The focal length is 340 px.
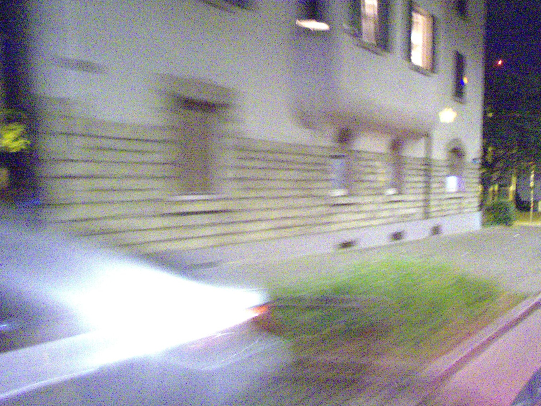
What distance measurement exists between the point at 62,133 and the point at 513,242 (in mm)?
11977

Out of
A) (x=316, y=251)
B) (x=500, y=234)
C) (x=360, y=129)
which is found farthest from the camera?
(x=500, y=234)

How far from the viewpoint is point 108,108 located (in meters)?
5.04

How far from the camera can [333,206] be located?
819 centimetres

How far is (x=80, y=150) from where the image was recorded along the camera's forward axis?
4.77 meters

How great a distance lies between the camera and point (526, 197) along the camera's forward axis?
40534mm

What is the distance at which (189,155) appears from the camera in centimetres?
604

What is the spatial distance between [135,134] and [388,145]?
7017 millimetres

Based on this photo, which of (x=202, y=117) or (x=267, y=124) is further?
(x=267, y=124)

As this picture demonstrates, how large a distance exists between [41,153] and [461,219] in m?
13.4

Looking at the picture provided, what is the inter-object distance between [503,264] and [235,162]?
610cm

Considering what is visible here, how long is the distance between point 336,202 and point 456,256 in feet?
10.2

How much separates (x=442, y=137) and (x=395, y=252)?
5.82 meters

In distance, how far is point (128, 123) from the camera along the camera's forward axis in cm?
517

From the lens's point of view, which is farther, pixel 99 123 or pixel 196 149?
pixel 196 149

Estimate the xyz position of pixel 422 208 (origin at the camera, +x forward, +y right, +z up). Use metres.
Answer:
(11.00, 5.07, -0.18)

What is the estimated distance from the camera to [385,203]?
9615mm

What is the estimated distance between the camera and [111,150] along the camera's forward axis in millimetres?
5037

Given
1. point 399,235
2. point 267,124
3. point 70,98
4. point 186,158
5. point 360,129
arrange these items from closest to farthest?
1. point 70,98
2. point 186,158
3. point 267,124
4. point 360,129
5. point 399,235

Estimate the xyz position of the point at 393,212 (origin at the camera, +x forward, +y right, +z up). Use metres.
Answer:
(9.88, 3.66, -0.28)

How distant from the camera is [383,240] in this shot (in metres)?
9.43

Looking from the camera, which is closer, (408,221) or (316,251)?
(316,251)

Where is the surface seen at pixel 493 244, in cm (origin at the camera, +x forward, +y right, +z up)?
(982, 668, -120)
